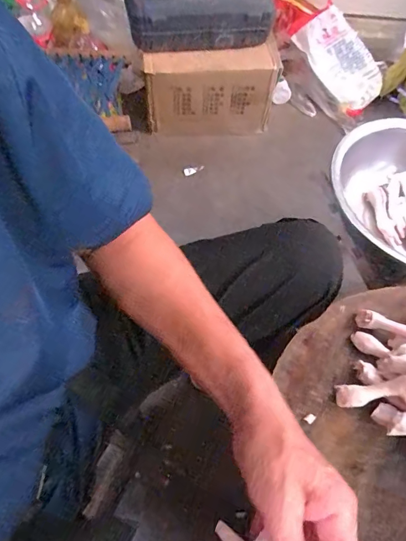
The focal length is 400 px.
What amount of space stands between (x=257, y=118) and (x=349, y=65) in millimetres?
340

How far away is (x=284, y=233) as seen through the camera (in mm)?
451

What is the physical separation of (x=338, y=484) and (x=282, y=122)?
107.2 centimetres

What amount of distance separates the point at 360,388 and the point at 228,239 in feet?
0.771

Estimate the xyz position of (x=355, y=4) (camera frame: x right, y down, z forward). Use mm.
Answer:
(471, -822, 1154)

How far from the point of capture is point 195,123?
1.033 meters

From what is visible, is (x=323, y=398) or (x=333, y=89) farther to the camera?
(x=333, y=89)

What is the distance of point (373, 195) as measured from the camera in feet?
2.416

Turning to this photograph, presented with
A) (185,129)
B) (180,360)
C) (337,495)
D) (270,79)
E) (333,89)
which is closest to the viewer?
(337,495)

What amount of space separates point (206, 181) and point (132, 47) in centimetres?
50.2

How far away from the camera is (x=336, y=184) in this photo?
631 mm

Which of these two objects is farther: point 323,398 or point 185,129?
point 185,129

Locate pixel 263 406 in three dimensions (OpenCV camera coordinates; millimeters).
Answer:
(46, 99, 303)

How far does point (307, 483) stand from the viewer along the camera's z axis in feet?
0.888

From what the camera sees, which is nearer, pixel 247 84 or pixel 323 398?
pixel 323 398

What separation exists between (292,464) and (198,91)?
0.912 metres

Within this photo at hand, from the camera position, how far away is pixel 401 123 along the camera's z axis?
701 mm

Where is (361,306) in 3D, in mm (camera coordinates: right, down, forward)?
(219, 49, 543)

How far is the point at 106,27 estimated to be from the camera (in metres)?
1.178

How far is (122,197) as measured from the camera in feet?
1.151

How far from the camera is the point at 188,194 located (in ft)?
3.444

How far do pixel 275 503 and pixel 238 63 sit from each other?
3.045ft

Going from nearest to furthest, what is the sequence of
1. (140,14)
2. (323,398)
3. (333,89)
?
(323,398) → (140,14) → (333,89)
